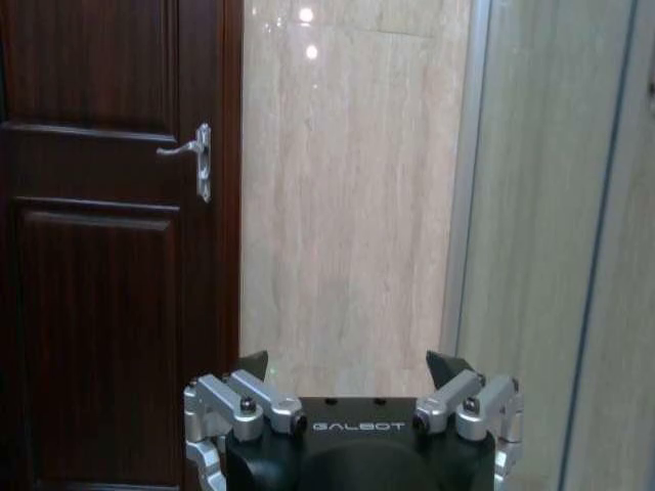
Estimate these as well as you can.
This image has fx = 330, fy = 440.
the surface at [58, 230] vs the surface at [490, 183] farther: surface at [58, 230]
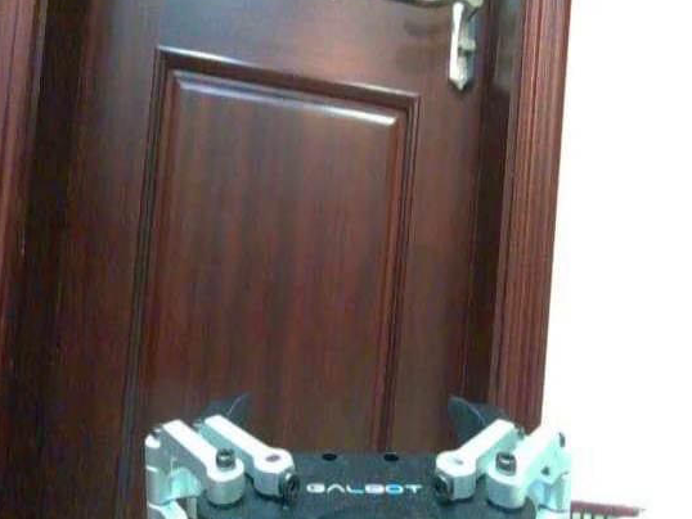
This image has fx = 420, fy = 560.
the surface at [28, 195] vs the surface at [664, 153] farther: surface at [664, 153]
